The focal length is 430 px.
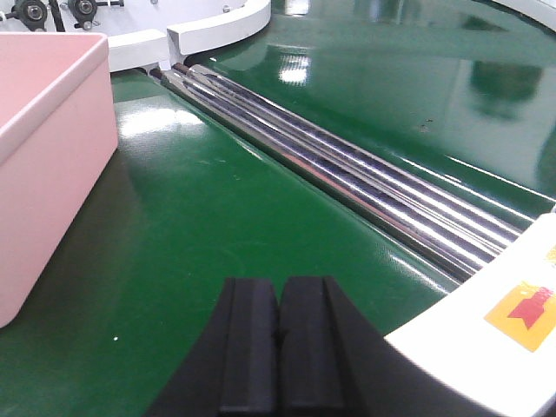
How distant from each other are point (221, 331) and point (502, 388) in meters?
0.196

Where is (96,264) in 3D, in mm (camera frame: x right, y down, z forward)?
(-124, 49, 299)

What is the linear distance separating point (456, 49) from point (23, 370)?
0.698m

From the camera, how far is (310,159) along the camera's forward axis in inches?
16.45

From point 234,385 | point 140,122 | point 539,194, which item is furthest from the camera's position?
point 140,122

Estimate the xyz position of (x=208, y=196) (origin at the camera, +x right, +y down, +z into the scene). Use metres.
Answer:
(-0.057, 0.002, 0.361)

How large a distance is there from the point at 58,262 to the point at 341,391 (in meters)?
0.279

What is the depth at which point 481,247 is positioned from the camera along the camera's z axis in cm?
32.3

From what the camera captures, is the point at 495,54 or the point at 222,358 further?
the point at 495,54

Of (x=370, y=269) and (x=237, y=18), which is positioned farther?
(x=237, y=18)

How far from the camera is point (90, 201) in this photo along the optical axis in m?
0.355

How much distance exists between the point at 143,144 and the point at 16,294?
0.670 ft

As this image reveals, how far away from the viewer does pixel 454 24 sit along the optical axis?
794 mm

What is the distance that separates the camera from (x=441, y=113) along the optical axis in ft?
1.634

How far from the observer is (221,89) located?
0.555 meters

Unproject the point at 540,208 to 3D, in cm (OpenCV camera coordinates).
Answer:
(21.9, 1.2, 36.0)

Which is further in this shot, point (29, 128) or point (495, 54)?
point (495, 54)

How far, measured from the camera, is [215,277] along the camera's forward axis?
290mm

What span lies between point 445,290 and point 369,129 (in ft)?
0.755

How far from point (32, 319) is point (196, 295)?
0.098 metres

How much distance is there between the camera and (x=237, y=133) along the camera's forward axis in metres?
0.475

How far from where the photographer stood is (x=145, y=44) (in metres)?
0.575

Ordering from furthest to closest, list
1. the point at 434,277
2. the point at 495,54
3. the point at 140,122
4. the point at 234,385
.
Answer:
the point at 495,54, the point at 140,122, the point at 434,277, the point at 234,385
